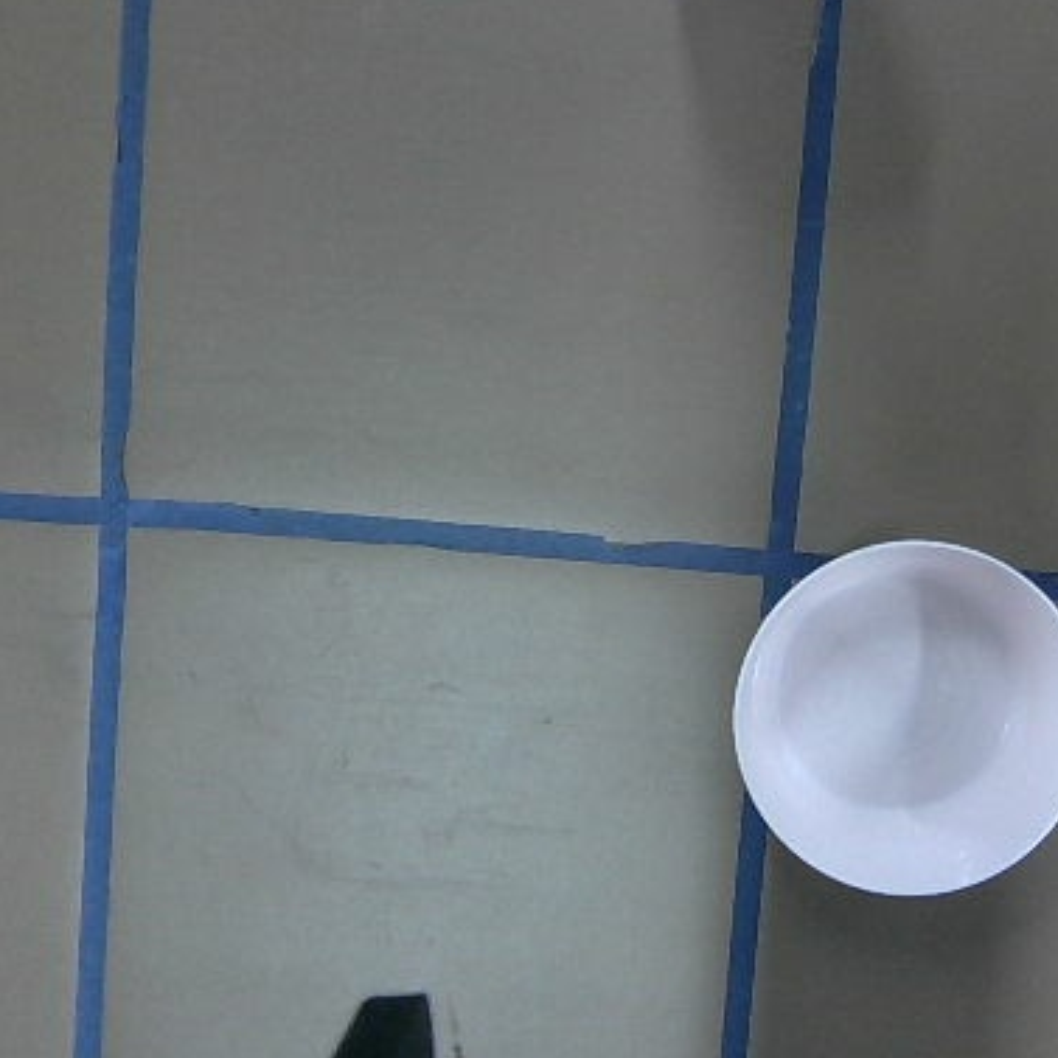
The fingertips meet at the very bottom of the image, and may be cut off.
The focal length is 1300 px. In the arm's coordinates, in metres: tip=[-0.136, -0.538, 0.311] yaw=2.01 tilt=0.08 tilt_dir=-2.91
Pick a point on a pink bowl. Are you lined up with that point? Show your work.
Pink bowl: pixel (913, 714)
Going straight down, the gripper lands at: (750, 691)
Gap right in the picture ~ 0.061 m
Gap up in the picture ~ -0.013 m
Picture right, in the arm's axes = (cos(yaw), sin(yaw)) = (cos(2.01), sin(2.01)) = (-0.425, 0.905)
Picture up, in the arm's axes = (-sin(yaw), cos(yaw)) = (-0.905, -0.425)
Move = gap right * picture right + gap up * picture up = 0.061 * (-0.425, 0.905) + (-0.013) * (-0.905, -0.425) = (-0.014, 0.061) m
Target = tip + move = (-0.136, -0.538) + (-0.014, 0.061) = (-0.150, -0.477) m
Distance to move = sqrt((-0.014)**2 + 0.061**2) = 0.063 m
Lined up (within 0.02 m)? 0.063 >= 0.02, so no
